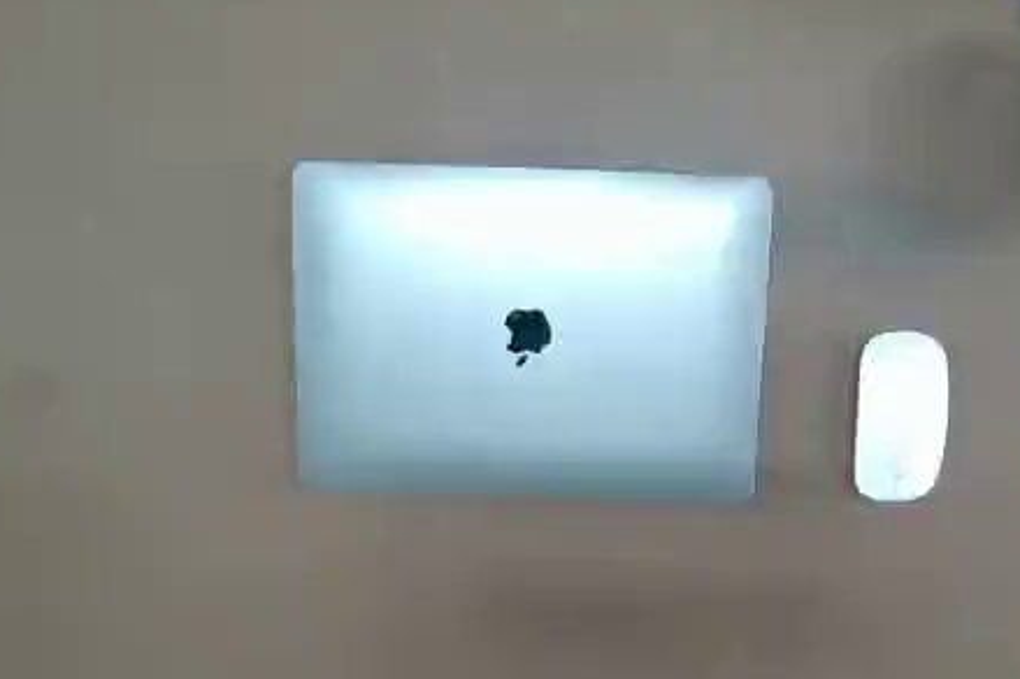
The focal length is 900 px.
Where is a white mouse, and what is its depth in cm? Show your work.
Position in the image: (902, 373)
Endpoints: (901, 331), (901, 501)
Size in pixels = 501 - 331 = 170 px
Physical size ≈ 11.3 cm
Depth = focal length · physical size / size in pixels = 900 · 11.3 / 170 = 59.8 cm
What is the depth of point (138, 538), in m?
0.617
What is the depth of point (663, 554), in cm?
61.8
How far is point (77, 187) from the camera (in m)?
0.575
